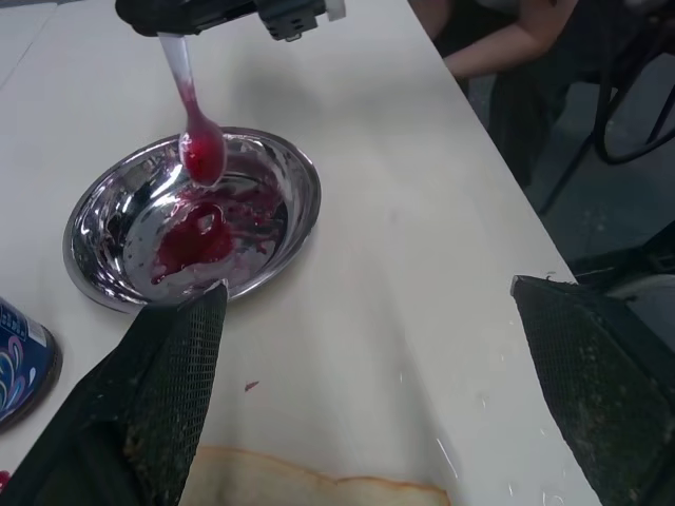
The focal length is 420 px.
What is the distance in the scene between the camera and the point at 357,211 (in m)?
0.25

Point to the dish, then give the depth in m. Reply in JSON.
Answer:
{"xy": [286, 174], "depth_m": 0.248}

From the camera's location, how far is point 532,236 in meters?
0.23

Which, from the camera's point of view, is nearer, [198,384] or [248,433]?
[198,384]

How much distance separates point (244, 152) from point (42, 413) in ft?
0.56

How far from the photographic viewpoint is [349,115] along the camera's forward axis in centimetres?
30.7

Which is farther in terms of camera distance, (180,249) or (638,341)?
(180,249)

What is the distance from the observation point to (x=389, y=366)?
0.19 metres

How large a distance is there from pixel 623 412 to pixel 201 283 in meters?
0.20

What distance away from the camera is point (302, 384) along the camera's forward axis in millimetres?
185

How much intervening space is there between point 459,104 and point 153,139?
0.23 m

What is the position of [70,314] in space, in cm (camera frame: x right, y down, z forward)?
(-13.9, 3.0, 21.7)

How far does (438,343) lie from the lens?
0.19 m

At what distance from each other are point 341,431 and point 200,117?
18.2 centimetres

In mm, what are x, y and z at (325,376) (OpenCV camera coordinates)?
(-5, 53, 186)

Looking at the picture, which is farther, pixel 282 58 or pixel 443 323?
pixel 282 58

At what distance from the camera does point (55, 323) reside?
21.4cm

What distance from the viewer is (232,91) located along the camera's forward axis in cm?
33.8
